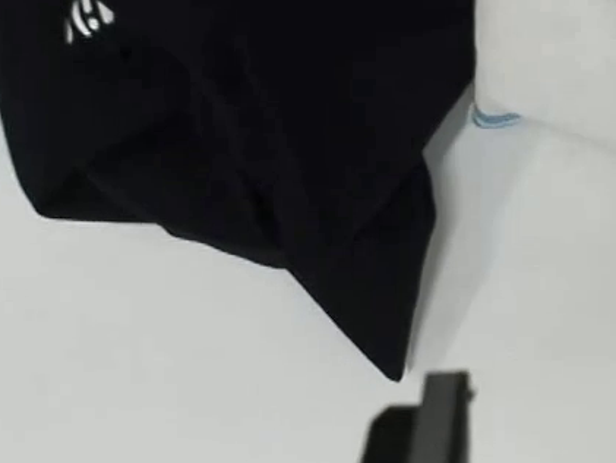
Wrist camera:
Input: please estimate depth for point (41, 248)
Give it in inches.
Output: 21.3
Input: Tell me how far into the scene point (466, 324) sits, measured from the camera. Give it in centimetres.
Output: 50.5
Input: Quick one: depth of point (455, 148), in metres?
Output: 0.471
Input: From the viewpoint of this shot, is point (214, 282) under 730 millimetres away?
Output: yes
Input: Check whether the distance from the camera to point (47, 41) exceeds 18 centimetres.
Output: yes
